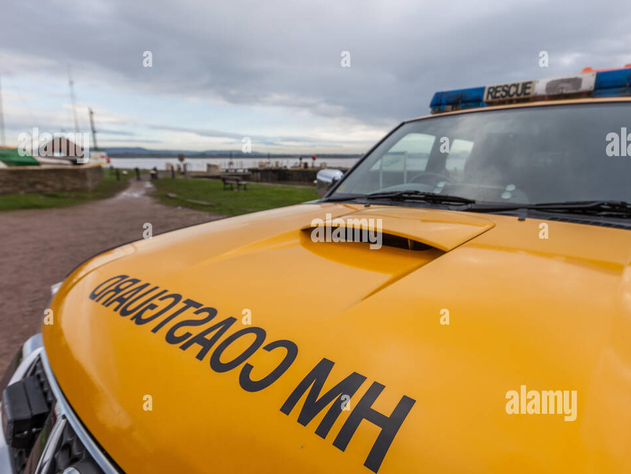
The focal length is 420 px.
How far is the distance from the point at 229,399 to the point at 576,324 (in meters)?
0.69

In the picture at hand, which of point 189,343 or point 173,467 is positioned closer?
point 173,467

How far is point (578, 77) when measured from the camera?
9.26 ft

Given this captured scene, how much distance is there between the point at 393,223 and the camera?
1.49 m

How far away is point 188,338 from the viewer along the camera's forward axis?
0.97 meters

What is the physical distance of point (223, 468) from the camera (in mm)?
665

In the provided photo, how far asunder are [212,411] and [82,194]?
59.7 feet

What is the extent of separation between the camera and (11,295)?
15.7 feet

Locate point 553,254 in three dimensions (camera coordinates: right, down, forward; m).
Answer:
(0.67, 0.05, 1.12)

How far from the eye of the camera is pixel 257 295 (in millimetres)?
1081

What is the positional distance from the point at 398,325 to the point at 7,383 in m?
1.35

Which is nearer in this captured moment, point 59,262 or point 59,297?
point 59,297

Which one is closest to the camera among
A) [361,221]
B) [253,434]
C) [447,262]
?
[253,434]

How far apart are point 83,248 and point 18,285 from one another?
6.45 feet

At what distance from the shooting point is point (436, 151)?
8.12 feet

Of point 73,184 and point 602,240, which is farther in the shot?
point 73,184

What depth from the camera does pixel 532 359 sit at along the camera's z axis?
70cm

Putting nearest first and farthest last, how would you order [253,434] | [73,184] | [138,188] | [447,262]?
[253,434]
[447,262]
[73,184]
[138,188]

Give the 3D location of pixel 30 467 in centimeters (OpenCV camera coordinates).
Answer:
(-69, 56, 104)

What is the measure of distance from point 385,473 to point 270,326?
0.42 meters

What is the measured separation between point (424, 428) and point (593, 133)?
1.76 m

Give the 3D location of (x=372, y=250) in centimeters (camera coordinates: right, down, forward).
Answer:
(19, 4, 134)

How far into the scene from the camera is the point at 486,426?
23.6 inches
